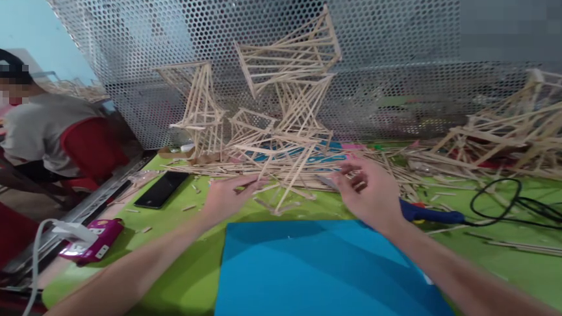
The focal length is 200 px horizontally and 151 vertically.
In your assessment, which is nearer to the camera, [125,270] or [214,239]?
[125,270]

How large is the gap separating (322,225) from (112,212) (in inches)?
18.21

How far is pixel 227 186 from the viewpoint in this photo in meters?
0.320

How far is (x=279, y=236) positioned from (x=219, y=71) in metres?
0.557

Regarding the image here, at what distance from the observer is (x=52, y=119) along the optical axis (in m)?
0.918

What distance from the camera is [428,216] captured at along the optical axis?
1.293ft

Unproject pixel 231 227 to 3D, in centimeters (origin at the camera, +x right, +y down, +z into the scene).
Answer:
(-9.5, 17.9, 36.3)

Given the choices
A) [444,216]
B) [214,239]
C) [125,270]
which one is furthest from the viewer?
[444,216]

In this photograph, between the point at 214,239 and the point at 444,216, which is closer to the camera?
the point at 214,239

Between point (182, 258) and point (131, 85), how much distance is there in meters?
0.625

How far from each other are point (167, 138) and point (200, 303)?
673mm

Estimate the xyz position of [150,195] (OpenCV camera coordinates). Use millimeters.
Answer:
(-590, 219, 819)

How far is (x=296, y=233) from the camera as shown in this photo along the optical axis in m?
0.359

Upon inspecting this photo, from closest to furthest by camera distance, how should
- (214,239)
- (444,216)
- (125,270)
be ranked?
(125,270), (214,239), (444,216)

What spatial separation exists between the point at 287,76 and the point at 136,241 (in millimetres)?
540

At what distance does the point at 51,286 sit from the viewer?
0.742ft

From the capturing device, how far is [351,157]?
633 mm

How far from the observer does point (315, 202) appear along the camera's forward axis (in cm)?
43.9

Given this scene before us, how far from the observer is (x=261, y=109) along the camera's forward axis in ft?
2.203

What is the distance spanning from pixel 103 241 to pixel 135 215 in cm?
10.1

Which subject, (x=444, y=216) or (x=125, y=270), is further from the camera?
(x=444, y=216)

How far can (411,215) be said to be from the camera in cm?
39.6

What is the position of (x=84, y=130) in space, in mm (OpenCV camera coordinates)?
(-1162, -225, 1093)
